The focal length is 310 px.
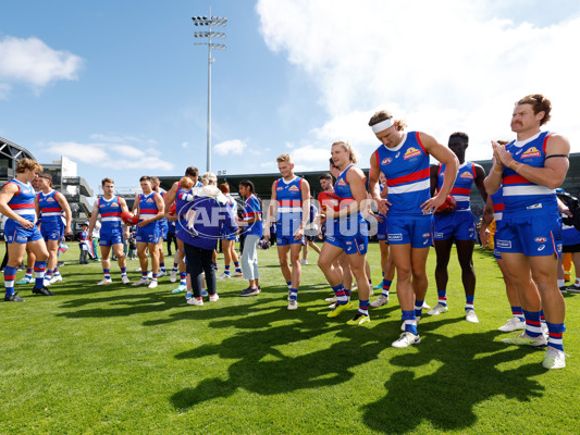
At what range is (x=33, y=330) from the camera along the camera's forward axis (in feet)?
11.9

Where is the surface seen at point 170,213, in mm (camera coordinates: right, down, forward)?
(-2765, -86, 7044)

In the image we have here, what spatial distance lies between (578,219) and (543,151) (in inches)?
114

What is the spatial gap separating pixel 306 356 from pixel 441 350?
1.33m

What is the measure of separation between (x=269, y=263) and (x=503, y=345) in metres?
8.43

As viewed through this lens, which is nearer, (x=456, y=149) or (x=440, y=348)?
(x=440, y=348)

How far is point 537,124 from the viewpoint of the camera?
2893mm

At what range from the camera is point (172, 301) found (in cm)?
519

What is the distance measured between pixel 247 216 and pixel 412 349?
4.07 metres

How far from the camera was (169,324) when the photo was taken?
3.89m

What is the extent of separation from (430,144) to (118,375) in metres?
3.54

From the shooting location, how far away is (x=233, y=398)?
2.17 metres

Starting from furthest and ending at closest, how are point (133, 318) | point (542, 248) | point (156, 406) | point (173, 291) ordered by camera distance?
point (173, 291) > point (133, 318) > point (542, 248) > point (156, 406)

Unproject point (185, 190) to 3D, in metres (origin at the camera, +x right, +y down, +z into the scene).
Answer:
(-2.04, -0.52, 5.96)

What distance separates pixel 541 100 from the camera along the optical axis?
2.84 m

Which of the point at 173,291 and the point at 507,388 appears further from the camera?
the point at 173,291

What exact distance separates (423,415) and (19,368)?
10.7ft

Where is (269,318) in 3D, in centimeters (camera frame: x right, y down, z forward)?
(-29, 138, 424)

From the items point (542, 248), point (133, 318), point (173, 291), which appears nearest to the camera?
point (542, 248)

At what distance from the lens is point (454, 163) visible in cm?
313

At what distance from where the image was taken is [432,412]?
6.68ft

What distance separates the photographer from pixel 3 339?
10.8 feet
